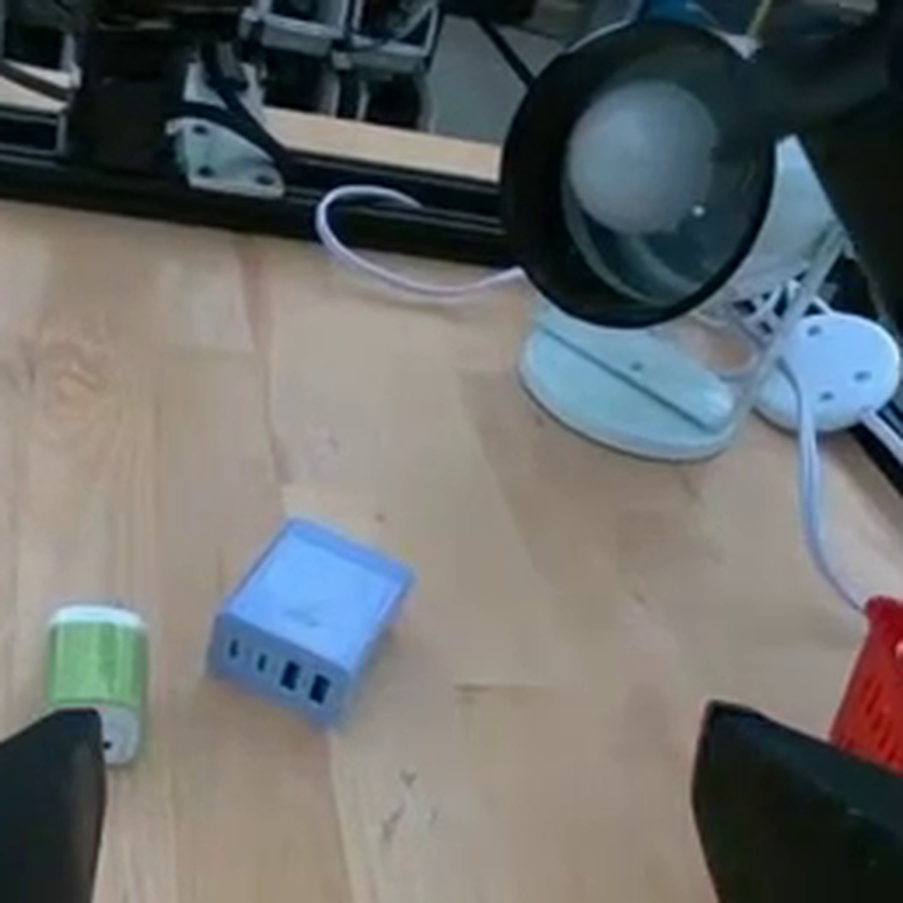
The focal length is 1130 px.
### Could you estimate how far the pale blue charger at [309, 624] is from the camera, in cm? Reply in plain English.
The distance between the lens and the pale blue charger at [309, 624] is 33.0 cm.

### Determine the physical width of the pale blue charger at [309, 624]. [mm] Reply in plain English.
Side to side, the width of the pale blue charger at [309, 624] is about 45 mm.

